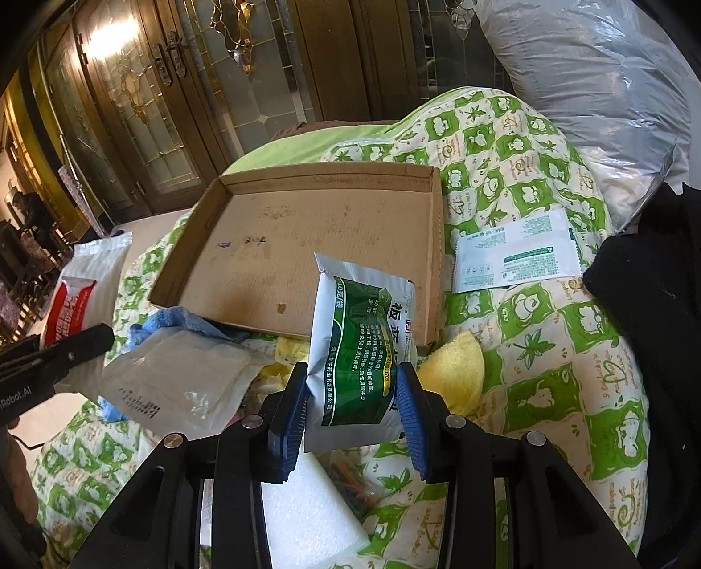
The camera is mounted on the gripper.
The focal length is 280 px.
Q: how far is it the point at 289,223 to the point at 338,424
Use centimeters. Format: JSON
A: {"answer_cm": 26.9}
Q: Give me the depth of the point at 289,223. Use centimeters. Format: JSON
A: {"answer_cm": 32.4}
Q: What's the range from the camera to the point at 354,482? Use centimeters. Format: JSON
A: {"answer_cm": 15.5}
Q: Need to know the nearer one: the point at 275,87 or the point at 338,424. Format: JSON
A: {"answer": "point at 338,424"}
Q: depth from camera for the point at 555,127
Use centimeters. Format: JSON
A: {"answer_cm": 24.5}
